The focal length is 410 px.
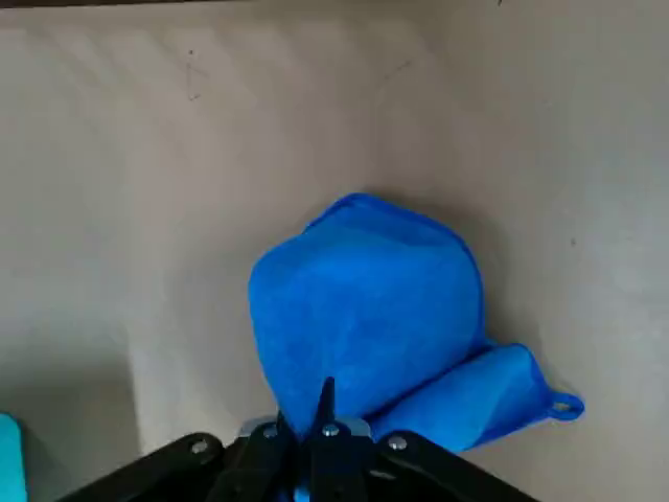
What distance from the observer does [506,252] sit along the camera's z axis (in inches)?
9.54

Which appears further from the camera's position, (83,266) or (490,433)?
(83,266)

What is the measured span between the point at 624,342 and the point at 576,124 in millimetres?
134

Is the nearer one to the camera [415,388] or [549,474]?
[415,388]

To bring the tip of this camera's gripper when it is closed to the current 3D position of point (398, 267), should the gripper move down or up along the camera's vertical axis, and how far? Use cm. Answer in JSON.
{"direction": "up", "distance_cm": 4.7}

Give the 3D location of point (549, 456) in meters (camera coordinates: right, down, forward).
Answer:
(0.128, 0.122, 0.241)

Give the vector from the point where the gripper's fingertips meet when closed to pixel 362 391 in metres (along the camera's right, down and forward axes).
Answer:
(0.021, 0.013, 0.042)

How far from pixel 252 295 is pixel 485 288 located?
0.143 metres

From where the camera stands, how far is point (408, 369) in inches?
8.32

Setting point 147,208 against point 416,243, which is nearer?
point 416,243

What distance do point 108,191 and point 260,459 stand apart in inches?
8.37

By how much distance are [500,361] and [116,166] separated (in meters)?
0.255

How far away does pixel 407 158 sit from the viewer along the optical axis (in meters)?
0.244

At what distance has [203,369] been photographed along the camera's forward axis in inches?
9.67

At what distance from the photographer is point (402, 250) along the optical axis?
20.8 cm

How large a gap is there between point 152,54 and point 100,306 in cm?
15.8

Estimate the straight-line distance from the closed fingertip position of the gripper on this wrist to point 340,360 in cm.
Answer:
3.2

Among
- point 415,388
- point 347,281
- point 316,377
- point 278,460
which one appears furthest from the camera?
point 415,388

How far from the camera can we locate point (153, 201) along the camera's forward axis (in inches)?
9.72

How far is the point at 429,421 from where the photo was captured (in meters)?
0.207

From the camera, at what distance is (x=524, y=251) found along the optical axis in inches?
9.53

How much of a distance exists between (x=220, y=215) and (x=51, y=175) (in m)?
0.108

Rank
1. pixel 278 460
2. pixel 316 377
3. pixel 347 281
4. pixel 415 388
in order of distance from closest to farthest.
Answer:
pixel 278 460 → pixel 316 377 → pixel 347 281 → pixel 415 388

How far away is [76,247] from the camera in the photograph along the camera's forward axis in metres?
0.248

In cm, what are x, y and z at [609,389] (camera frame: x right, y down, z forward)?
(16.4, 8.2, 24.0)

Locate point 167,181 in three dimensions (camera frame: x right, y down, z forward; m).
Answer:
(-0.103, -0.044, 0.247)

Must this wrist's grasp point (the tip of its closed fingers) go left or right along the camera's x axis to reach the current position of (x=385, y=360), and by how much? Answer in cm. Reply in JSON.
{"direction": "right", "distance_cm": 3.3}
